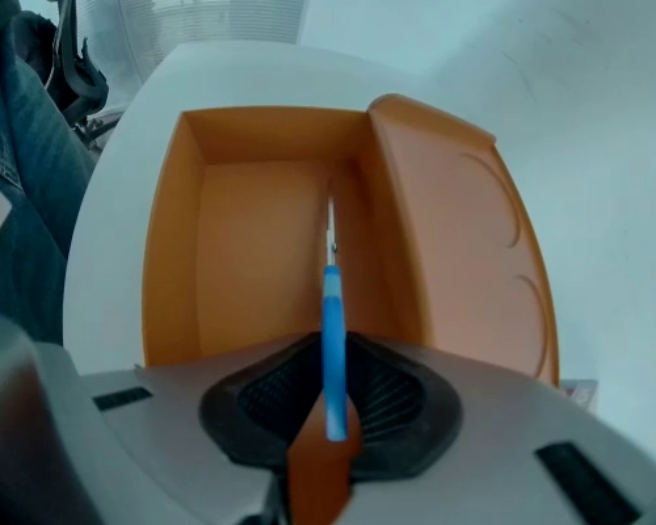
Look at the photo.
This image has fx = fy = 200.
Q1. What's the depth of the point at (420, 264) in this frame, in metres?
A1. Close to 0.091 metres.

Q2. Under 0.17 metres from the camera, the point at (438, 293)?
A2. Yep

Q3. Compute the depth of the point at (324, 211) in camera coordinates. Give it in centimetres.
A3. It's about 15.2 centimetres away.

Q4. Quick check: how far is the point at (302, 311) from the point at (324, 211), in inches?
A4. Straight line: 3.0 inches.

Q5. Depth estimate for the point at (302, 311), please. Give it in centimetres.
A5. 13.3 centimetres or so.

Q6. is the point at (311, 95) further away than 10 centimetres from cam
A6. Yep

